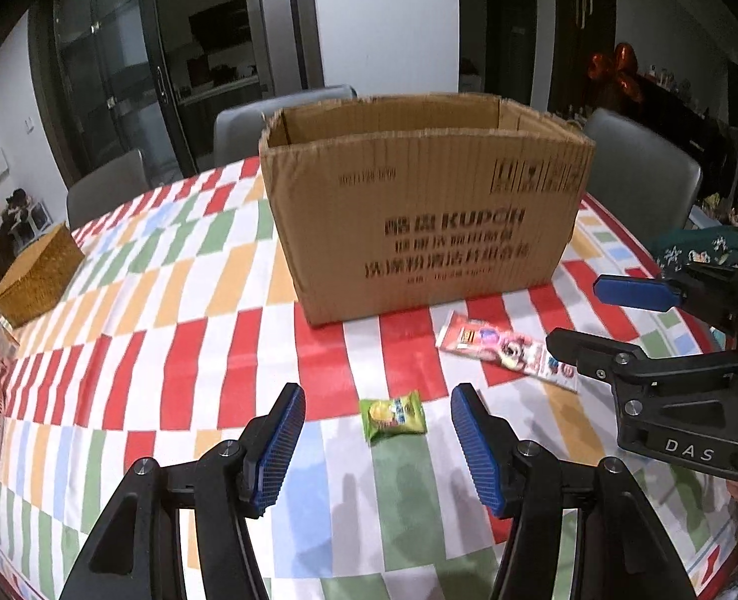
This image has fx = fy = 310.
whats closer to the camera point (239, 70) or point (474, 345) point (474, 345)
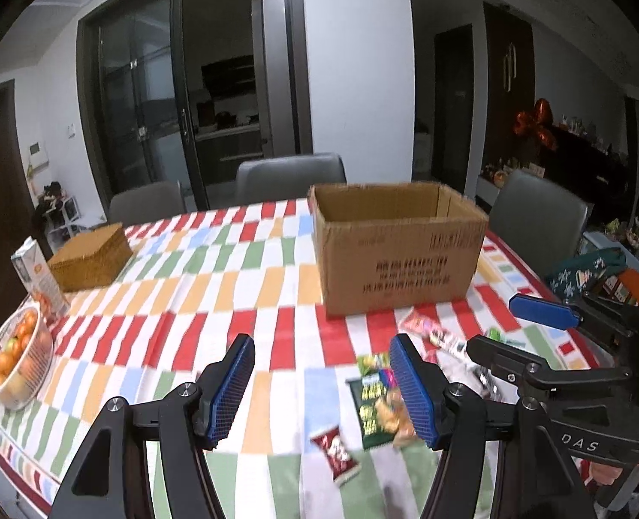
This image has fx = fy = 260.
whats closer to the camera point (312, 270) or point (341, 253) point (341, 253)
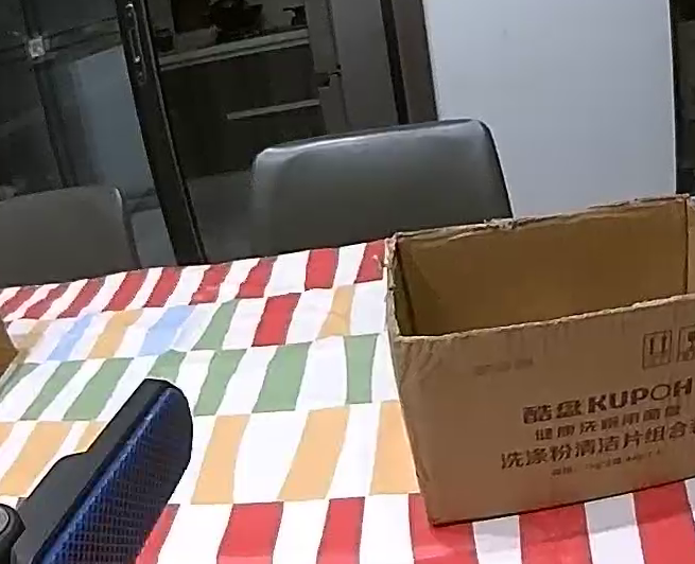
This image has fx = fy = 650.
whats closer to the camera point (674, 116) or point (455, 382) point (455, 382)
